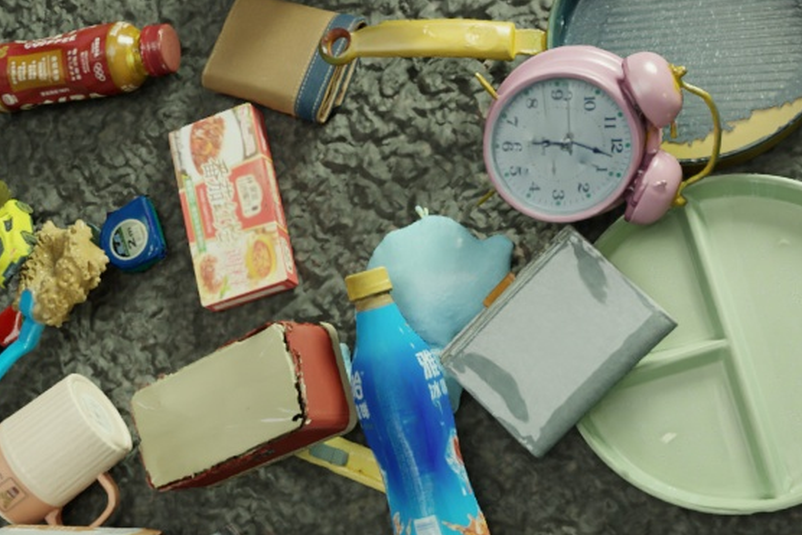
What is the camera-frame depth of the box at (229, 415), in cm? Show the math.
Edge pixels: (138, 446), (344, 364)
True span across the line of sight: about 16.3 cm
Span in the image = sqrt((344 - 138)^2 + (446 - 364)^2) = 222 px
Focal length: about 1320 px
Depth = focal length * true span / span in the image = 1320 * 16.3 / 222 = 96.9 cm
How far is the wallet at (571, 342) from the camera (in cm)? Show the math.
Edge pixels: (486, 409), (624, 274)
True span across the line of sight: about 13.2 cm
Span in the image = sqrt((624 - 486)^2 + (409 - 274)^2) = 193 px
Depth = focal length * true span / span in the image = 1320 * 13.2 / 193 = 90.3 cm
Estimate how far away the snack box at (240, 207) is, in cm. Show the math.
Edge pixels: (213, 115), (251, 300)
True span across the line of sight: about 15.1 cm
Span in the image = sqrt((251 - 213)^2 + (300 - 115)^2) = 189 px
Depth = focal length * true span / span in the image = 1320 * 15.1 / 189 = 105.5 cm
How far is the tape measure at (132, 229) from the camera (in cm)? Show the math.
Edge pixels: (117, 208), (148, 267)
True span across the line of sight: about 5.5 cm
Span in the image = sqrt((148 - 117)^2 + (267 - 208)^2) = 67 px
Depth = focal length * true span / span in the image = 1320 * 5.5 / 67 = 108.4 cm
